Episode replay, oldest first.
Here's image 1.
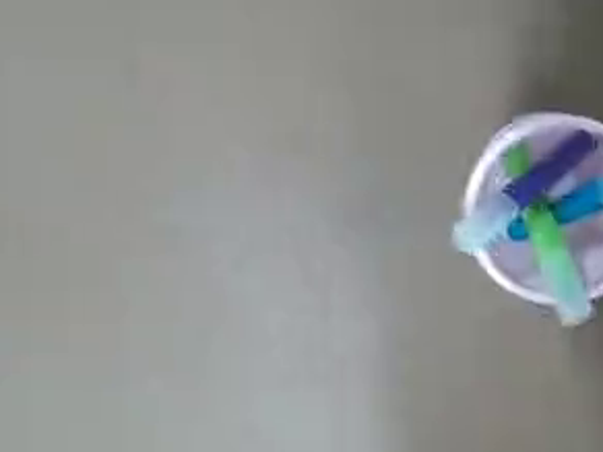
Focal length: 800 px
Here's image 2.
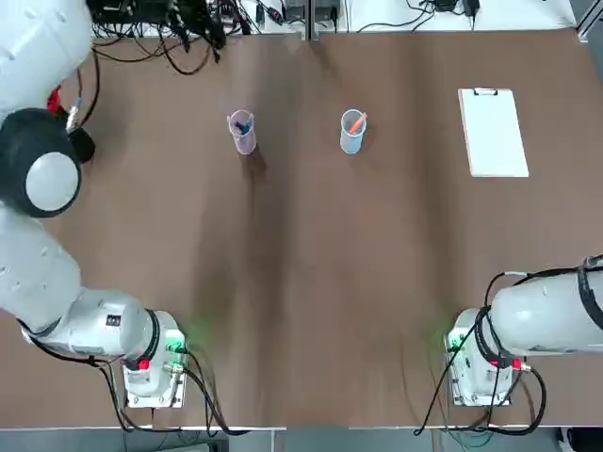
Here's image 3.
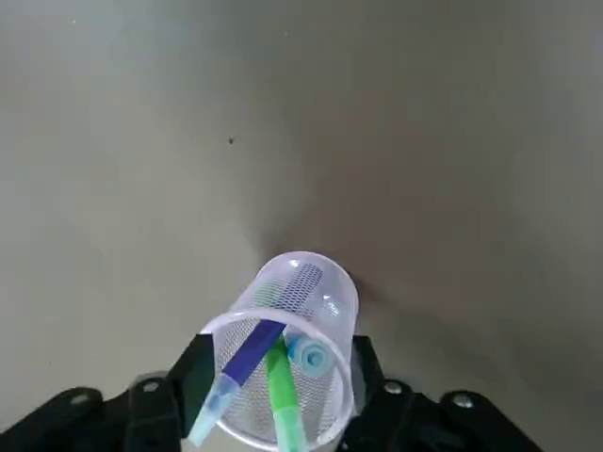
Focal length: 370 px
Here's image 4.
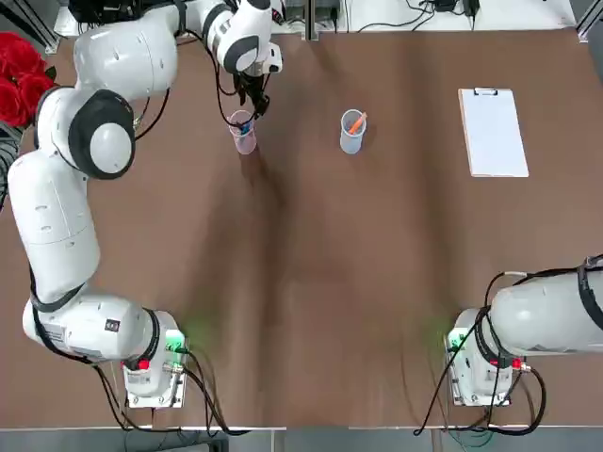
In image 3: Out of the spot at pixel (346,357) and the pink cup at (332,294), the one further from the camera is the pink cup at (332,294).
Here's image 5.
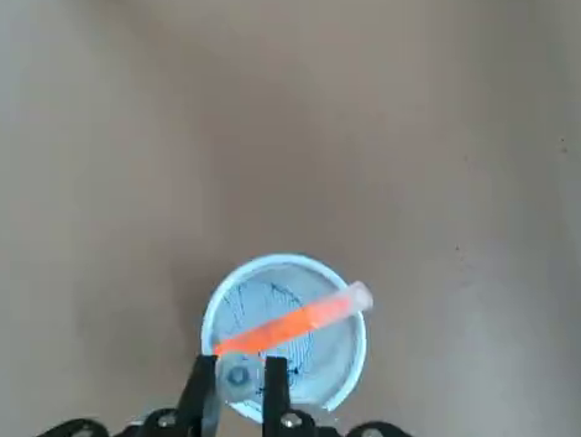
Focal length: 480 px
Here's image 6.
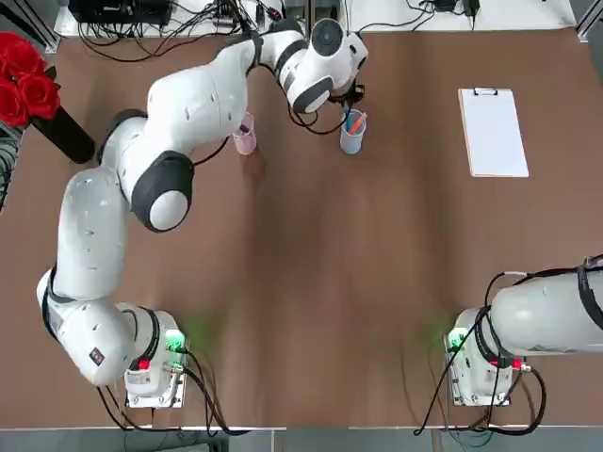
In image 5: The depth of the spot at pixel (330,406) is 27 cm.
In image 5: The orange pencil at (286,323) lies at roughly 27 cm from the camera.
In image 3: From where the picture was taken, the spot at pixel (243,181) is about 26 cm away.
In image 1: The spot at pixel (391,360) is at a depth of 49 cm.
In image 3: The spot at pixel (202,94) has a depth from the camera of 25 cm.
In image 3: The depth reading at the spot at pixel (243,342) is 22 cm.
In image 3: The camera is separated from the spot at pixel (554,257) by 23 cm.
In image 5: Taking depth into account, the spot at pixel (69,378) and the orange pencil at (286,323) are 16 cm apart.
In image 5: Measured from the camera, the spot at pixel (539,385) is 38 cm away.
